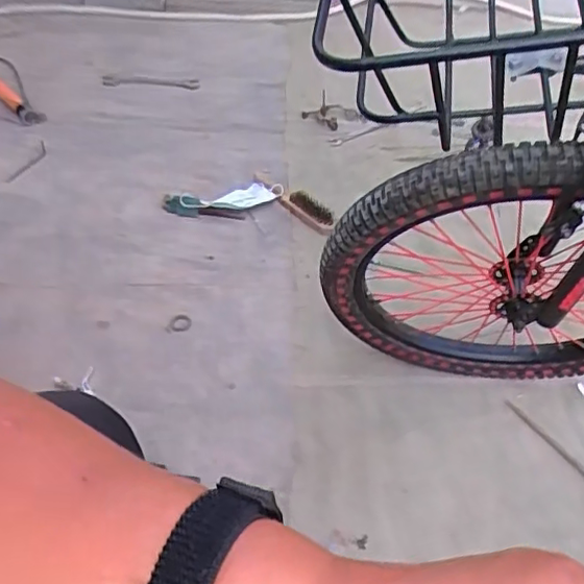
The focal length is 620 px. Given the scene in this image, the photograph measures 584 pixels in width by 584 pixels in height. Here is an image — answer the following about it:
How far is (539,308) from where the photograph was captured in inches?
28.16

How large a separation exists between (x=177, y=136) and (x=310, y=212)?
0.486 meters

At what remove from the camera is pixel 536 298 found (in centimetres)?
72.8

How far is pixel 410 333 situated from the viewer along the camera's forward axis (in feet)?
2.971

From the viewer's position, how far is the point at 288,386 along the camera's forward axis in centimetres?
97.0

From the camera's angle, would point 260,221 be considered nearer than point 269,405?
No

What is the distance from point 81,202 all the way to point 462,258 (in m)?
0.843

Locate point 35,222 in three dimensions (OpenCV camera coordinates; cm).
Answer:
(-53.1, -14.4, 128.6)

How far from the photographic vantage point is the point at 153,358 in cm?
100.5

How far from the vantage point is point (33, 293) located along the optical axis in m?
1.114

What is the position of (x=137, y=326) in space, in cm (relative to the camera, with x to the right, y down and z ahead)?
(-26.3, 5.9, 105.4)

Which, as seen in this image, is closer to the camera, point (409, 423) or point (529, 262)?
point (529, 262)

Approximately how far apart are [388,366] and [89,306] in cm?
53.6

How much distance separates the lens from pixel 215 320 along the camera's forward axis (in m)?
1.064

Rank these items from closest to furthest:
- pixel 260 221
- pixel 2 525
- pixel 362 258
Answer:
pixel 2 525 → pixel 362 258 → pixel 260 221

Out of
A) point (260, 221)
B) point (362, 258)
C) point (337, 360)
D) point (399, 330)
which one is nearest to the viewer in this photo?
point (362, 258)

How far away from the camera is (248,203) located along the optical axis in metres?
1.258

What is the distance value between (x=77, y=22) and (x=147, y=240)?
1.162m

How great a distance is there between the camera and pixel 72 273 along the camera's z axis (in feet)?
3.770

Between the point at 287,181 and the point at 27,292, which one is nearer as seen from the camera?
the point at 27,292

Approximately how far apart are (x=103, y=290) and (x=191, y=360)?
0.749 feet

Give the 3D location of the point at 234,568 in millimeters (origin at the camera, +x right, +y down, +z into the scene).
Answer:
(-18, 87, 195)

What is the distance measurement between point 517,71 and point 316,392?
585 mm
